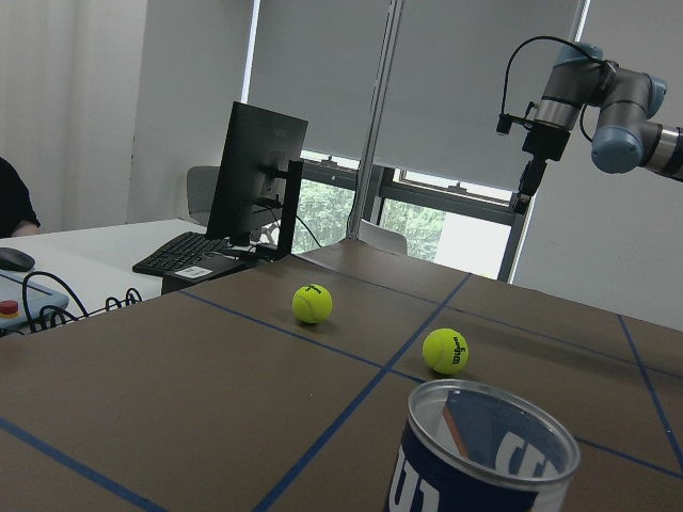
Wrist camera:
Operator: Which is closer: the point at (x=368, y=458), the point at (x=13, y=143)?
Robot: the point at (x=368, y=458)
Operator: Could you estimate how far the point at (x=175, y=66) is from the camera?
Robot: around 2.42 m
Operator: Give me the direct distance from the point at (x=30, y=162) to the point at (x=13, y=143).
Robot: around 0.11 m
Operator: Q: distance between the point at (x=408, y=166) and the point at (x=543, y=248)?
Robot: around 0.83 m
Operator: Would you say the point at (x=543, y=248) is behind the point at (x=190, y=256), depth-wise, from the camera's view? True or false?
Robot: true
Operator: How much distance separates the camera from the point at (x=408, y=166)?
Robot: around 2.74 m
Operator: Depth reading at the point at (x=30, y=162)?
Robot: around 2.36 m
